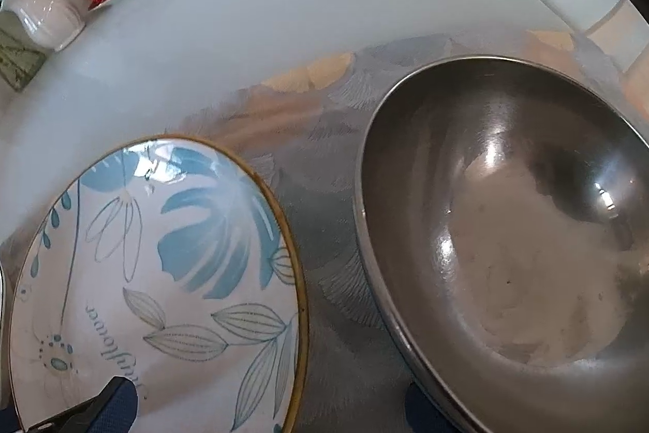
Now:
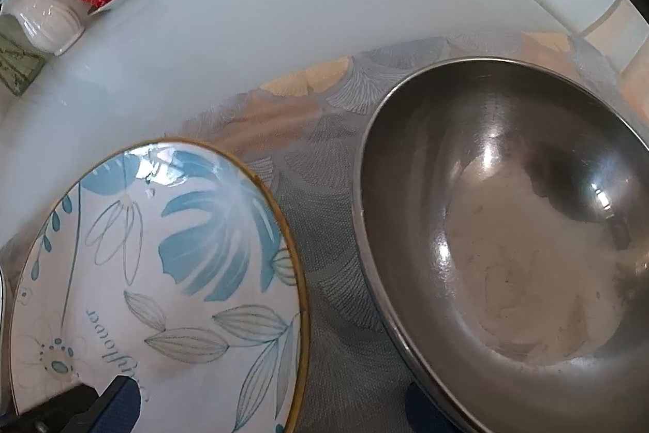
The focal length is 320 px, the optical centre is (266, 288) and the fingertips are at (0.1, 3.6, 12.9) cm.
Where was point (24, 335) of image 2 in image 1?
[23, 332]
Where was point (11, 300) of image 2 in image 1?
[10, 296]
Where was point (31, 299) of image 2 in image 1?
[30, 296]
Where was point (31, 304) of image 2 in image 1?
[31, 301]
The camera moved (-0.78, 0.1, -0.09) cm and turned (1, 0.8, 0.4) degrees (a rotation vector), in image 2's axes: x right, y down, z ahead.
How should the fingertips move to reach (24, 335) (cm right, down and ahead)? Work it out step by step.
In image 1: (23, 332)
Lens distortion: too large to triangulate
Depth by eye ≈ 17.4 cm
Right of the camera ≈ -16.9 cm
Down from the camera ≈ 3.3 cm
From the fingertips = (right, down, depth) − fingertips = (-16.9, 3.3, 17.4) − (0.1, 3.6, 12.9) = (-17.0, -0.3, 4.5) cm
Between the fingers? no
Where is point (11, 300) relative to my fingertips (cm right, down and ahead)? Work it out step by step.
In image 1: (10, 296)
Lens distortion: too large to triangulate
Depth by eye ≈ 19.3 cm
Right of the camera ≈ -20.2 cm
Down from the camera ≈ 0.9 cm
From the fingertips = (right, down, depth) − fingertips = (-20.2, 0.9, 19.3) − (0.1, 3.6, 12.9) = (-20.3, -2.7, 6.4) cm
Between the fingers? no
